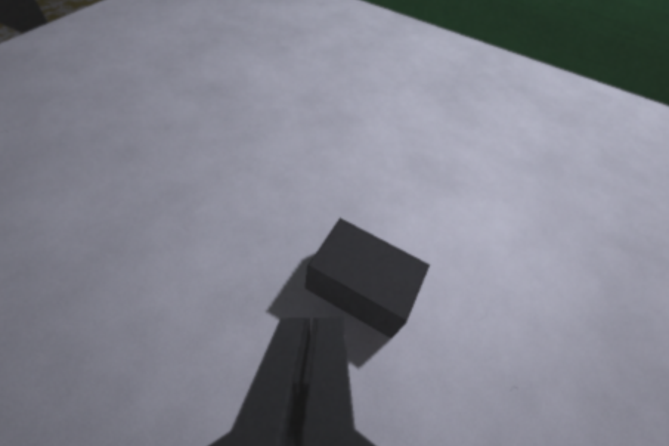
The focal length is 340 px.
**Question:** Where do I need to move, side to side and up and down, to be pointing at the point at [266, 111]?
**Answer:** 5.4 cm to the left; 9.3 cm up

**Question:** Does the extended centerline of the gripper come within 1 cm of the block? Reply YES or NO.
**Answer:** NO

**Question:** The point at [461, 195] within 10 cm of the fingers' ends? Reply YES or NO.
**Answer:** NO

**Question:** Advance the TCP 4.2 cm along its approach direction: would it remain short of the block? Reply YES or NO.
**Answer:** YES

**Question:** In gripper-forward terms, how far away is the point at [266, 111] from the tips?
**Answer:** about 19.4 cm

